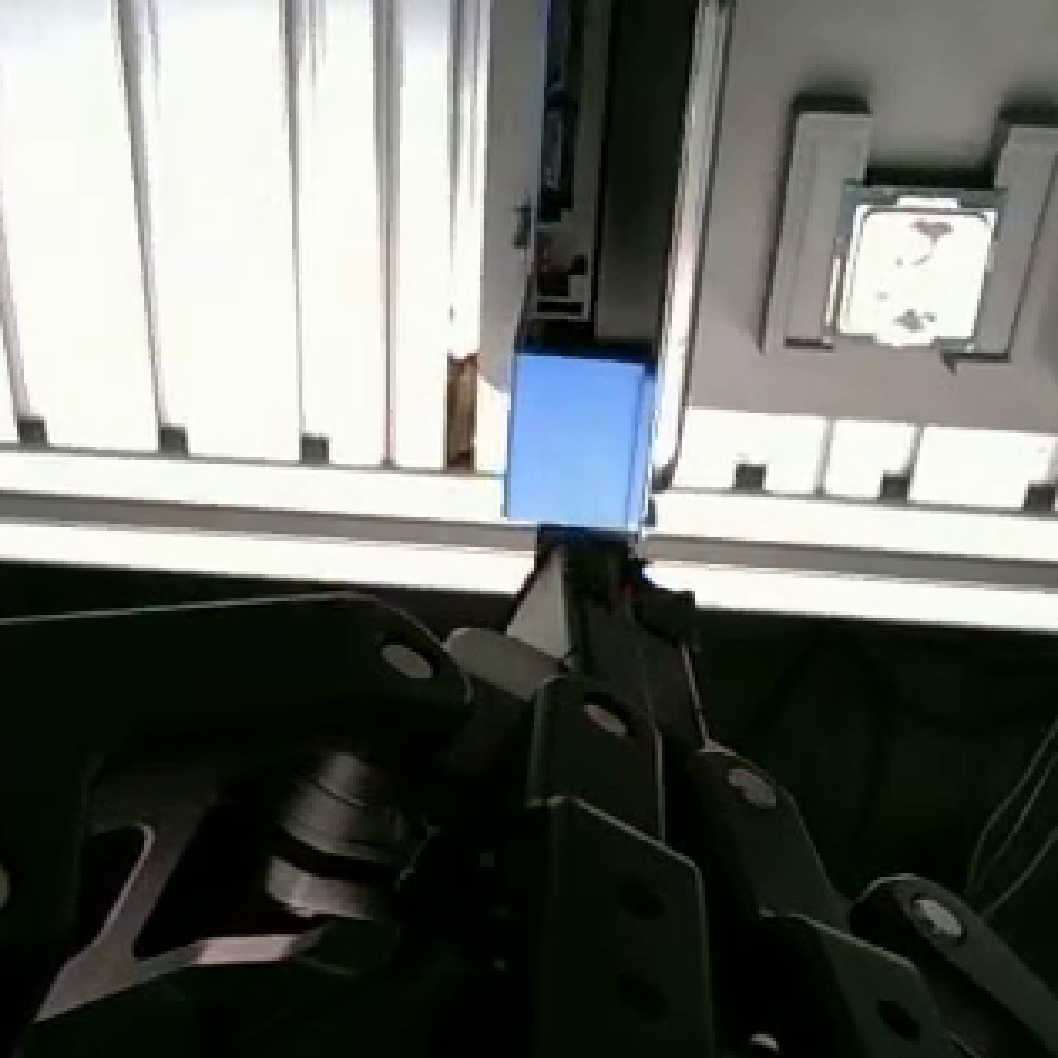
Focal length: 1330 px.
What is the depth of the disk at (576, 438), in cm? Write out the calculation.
Real size ≈ 2.1 cm
Edge pixels: (507, 433), (651, 444)
Apparent size = √((651 − 507)² + (444 − 433)²) = 144 px
Depth = focal length × real size ÷ apparent size = 1330 × 2.1 ÷ 144 = 19.4 cm
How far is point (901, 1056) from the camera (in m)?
0.09
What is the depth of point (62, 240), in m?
0.34
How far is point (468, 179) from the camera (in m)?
0.33
